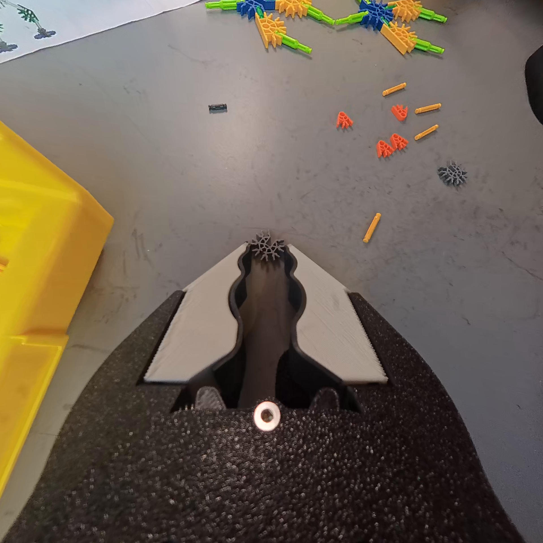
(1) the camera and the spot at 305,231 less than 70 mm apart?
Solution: No
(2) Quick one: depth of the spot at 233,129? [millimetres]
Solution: About 181 mm
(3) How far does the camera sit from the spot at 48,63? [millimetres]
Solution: About 181 mm
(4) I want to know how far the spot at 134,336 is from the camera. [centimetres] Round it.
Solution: About 8 cm
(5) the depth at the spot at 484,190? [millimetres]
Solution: About 187 mm
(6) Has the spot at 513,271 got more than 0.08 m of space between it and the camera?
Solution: Yes
